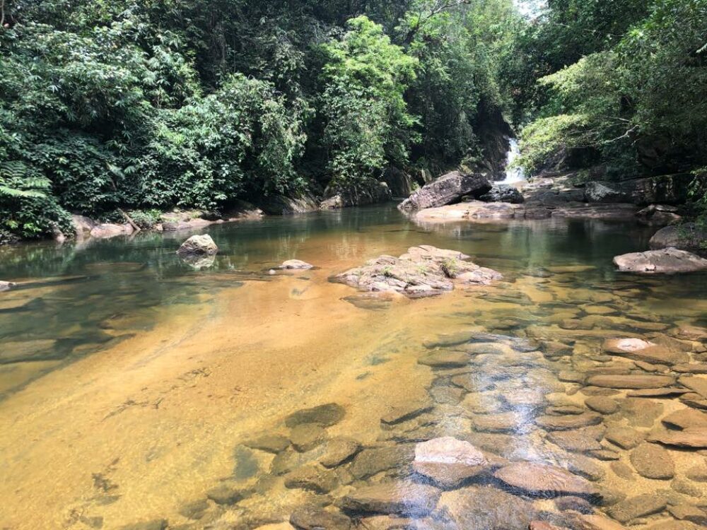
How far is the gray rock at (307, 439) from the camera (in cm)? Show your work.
Opposite edges: (288, 437), (325, 437)
Actual size ≈ 24.5 cm
Size in pixels = 325 - 288 = 37 px
Focal length ≈ 450 px
Depth = focal length · actual size / size in pixels = 450 · 24.5 / 37 = 298.0 cm
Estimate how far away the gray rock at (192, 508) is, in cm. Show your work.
Opposite edges: (180, 514), (208, 502)
Actual size ≈ 15.8 cm
Size in pixels = √((208 - 180)² + (514 - 502)²) = 30 px
Depth = focal length · actual size / size in pixels = 450 · 15.8 / 30 = 237.0 cm
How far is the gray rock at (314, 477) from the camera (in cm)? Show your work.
Opposite edges: (285, 475), (338, 484)
Actual size ≈ 30.4 cm
Size in pixels = √((338 - 285)² + (484 - 475)²) = 54 px
Depth = focal length · actual size / size in pixels = 450 · 30.4 / 54 = 253.3 cm
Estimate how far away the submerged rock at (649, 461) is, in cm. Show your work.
Opposite edges: (630, 461), (673, 461)
Actual size ≈ 25.3 cm
Size in pixels = 673 - 630 = 43 px
Depth = focal length · actual size / size in pixels = 450 · 25.3 / 43 = 264.8 cm
